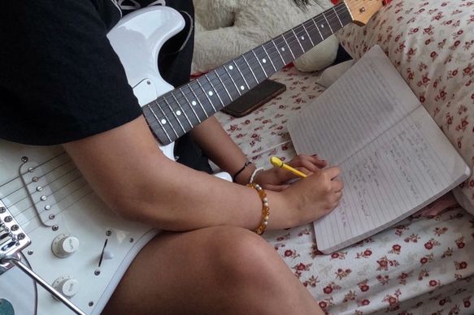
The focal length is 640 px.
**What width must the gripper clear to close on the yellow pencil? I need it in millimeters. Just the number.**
8

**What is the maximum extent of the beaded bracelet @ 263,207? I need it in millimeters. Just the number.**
69

